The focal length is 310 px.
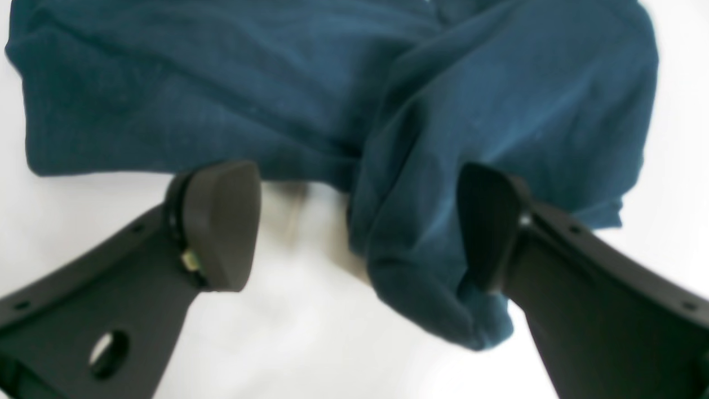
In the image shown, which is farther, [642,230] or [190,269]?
[642,230]

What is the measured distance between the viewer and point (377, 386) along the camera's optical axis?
0.575ft

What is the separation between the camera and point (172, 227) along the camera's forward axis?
0.071 m

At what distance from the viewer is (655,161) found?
0.721ft

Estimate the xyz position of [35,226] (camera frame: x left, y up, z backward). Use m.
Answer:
(0.193, -0.016, -0.185)

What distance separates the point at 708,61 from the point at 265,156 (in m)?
0.359

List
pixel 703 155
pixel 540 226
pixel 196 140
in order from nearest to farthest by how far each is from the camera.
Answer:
pixel 540 226, pixel 196 140, pixel 703 155

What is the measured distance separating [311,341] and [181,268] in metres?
0.126

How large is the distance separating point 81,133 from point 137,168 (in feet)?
0.112

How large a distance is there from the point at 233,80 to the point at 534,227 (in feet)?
0.563

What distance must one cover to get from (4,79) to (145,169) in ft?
0.473

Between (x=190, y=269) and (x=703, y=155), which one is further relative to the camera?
(x=703, y=155)

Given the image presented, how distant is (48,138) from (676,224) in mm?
407

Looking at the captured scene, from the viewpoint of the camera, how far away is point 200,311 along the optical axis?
178mm

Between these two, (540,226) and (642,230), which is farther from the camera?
(642,230)

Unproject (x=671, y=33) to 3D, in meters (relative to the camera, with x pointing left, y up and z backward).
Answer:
(-0.261, 0.137, -0.248)

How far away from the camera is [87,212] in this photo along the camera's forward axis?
0.618 feet

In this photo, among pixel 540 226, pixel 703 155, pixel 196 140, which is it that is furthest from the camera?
pixel 703 155

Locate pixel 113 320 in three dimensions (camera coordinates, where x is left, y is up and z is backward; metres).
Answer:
(0.044, -0.022, -0.056)

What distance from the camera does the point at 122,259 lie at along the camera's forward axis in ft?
0.191

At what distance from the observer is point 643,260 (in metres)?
0.203

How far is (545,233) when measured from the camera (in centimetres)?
6.7

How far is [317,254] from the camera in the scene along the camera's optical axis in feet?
0.623
